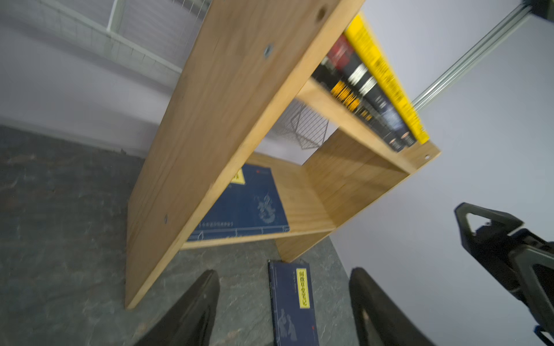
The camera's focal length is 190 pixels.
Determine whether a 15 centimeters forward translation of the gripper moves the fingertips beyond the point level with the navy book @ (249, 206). No.
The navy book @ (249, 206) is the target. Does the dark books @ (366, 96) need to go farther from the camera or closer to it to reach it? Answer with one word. farther
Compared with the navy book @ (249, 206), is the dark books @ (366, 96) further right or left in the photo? right
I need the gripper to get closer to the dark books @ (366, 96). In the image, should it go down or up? up
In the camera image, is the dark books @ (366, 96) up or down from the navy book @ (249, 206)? up
